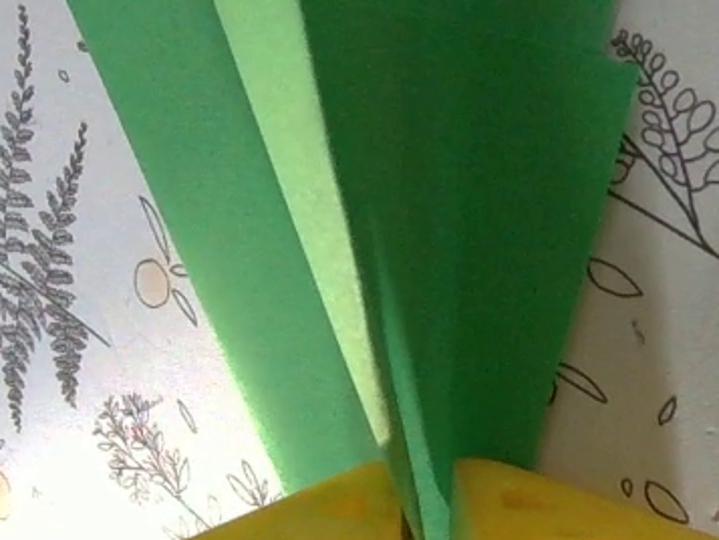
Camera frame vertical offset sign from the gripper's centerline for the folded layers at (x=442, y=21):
up
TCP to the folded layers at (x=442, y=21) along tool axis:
18mm
